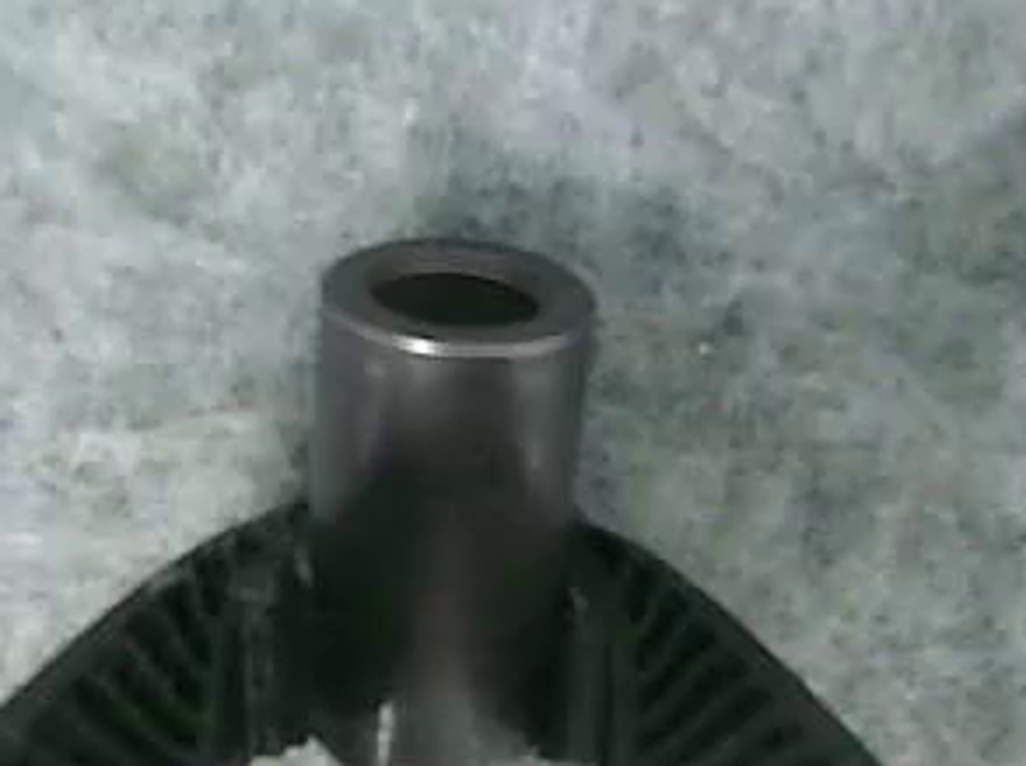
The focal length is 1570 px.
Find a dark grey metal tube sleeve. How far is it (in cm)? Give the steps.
Pixel: (453, 344)
Edges: (314, 500), (576, 523)
Apparent size = √((576 - 314)² + (523 - 500)²) = 263 px
Physical size ≈ 1.8 cm
Distance = focal length · physical size / apparent size = 1570 · 1.8 / 263 = 10.7 cm
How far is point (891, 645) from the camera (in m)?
0.128
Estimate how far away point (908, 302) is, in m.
0.120
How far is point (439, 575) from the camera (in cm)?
10.5
